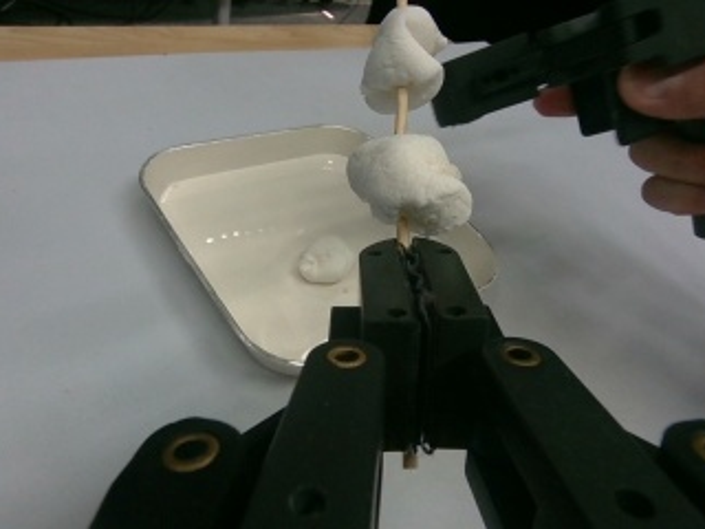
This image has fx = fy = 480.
- Distance from camera: which is greater, point (483, 82) or point (617, 236)? Format: JSON
- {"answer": "point (617, 236)"}
- How far apart are point (617, 236) and point (104, 278) in real space, point to point, in m? Format: JSON
- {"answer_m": 0.327}
- What's the distance from my viewpoint to point (633, 190), in m? Format: JSON
- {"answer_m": 0.398}
- Measure how much further back point (699, 320) is relative to point (276, 386). Use m. Format: JSON
- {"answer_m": 0.101}
- Tell me how far into the scene point (104, 278) sits, measured from the camera. Use m. Format: JSON
- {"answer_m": 0.209}
- Quick one: depth of point (87, 100), in m? Format: JSON
- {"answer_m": 0.299}
- What is the direct line distance between point (699, 320) and point (87, 100), in m? Format: JSON
- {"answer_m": 0.407}
